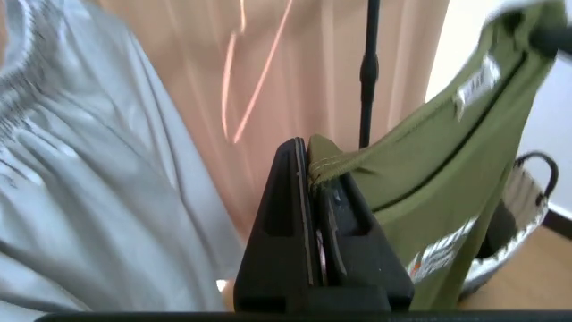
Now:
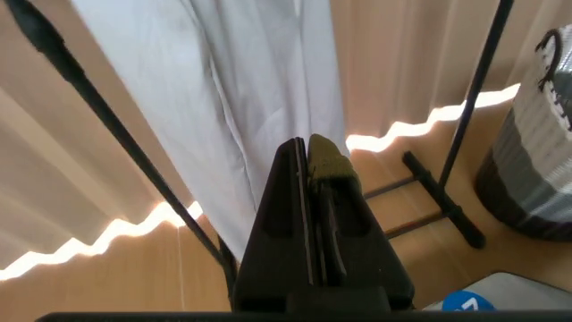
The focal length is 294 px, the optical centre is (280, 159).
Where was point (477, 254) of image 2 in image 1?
out of view
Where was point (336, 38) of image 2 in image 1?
[228, 157]
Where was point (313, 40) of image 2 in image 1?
[200, 191]
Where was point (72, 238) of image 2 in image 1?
out of view
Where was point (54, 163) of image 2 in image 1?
out of view
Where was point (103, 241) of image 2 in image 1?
out of view
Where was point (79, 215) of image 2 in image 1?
out of view
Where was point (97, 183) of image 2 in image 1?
out of view
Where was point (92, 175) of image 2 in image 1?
out of view
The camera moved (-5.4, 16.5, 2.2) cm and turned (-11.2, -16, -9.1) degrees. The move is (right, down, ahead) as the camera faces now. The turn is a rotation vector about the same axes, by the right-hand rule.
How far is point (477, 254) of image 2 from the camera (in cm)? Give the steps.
In image 1: out of view, so can't triangulate
Depth ≈ 83.7 cm
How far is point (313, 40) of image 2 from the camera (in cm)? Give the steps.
In image 1: (200, 191)
Lens distortion: small
Corrected for the turn = (200, 191) rotated by (11.2, 16, 9.1) degrees = (285, 127)
Shift in y = 127 − 40 = 87 px
Pixels from centre = 127 − 159 = -32 px
Depth = (focal length × move down − pixels from centre × move ahead) ÷ shift = (294 × 16.5 − (-32) × 2.2) ÷ 87 = (4851 − (-70.4)) ÷ 87 = 4921.4 ÷ 87 = 56.6 cm
